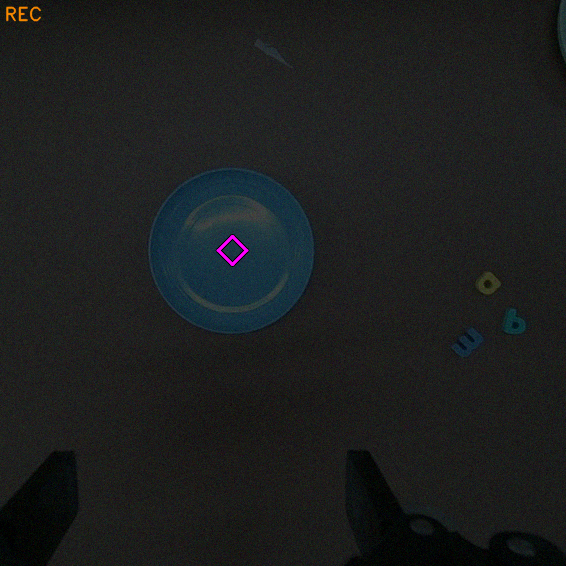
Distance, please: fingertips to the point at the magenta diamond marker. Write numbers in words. forty-one centimetres
